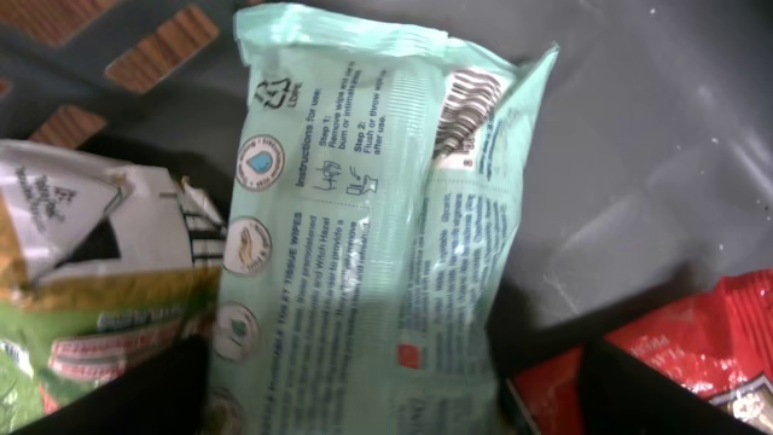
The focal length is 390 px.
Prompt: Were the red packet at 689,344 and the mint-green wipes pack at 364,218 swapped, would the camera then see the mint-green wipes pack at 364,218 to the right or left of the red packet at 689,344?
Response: right

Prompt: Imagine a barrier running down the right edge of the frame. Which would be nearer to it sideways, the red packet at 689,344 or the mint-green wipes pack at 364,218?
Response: the red packet

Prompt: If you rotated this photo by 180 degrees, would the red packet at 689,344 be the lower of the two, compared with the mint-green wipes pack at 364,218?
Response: no

